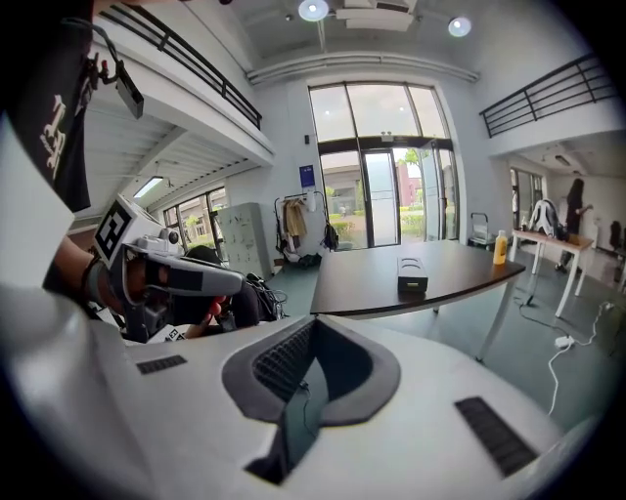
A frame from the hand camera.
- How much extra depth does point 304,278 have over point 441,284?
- 6.9 feet.
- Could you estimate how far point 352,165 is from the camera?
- 10.2 feet.
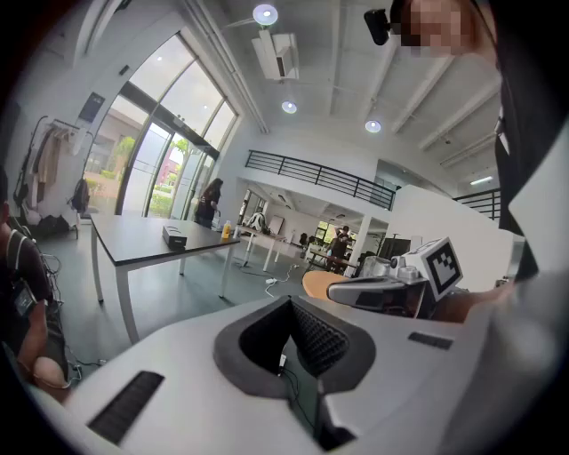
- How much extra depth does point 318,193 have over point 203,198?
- 7.2 feet.
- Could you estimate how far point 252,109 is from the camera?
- 12.7 feet.
